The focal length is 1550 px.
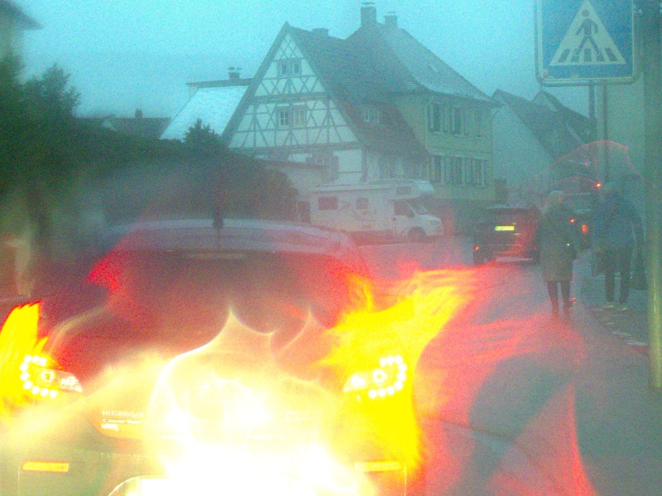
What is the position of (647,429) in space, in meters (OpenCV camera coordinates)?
(2.10, 1.19, 10.33)

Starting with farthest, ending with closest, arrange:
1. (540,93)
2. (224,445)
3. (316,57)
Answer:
(316,57) > (540,93) > (224,445)

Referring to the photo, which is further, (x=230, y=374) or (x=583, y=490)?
(x=583, y=490)

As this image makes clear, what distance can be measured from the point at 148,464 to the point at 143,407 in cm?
22

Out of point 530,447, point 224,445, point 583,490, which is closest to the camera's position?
point 224,445

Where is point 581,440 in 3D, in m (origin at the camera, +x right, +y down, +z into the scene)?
(1.66, 1.27, 10.27)

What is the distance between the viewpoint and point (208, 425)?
552cm

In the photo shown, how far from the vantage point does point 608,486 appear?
8.48 m

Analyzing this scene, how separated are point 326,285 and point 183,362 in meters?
0.59

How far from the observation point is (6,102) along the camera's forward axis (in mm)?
29518

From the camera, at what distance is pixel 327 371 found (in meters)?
5.58

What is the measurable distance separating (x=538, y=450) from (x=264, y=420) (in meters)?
4.81

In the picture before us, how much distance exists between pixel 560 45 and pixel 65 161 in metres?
19.1

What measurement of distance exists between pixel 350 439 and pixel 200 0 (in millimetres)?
1652

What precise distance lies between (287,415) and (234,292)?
1.56ft

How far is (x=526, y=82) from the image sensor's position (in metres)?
12.4

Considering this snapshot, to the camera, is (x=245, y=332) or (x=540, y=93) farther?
(x=540, y=93)

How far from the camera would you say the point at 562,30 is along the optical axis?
40.4 feet

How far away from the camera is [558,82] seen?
1235cm

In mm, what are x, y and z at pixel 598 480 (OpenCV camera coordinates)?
(1503, 1297, 8739)

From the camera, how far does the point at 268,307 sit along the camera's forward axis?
5.57 meters

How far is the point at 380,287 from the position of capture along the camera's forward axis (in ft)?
18.8

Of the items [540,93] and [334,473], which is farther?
[540,93]
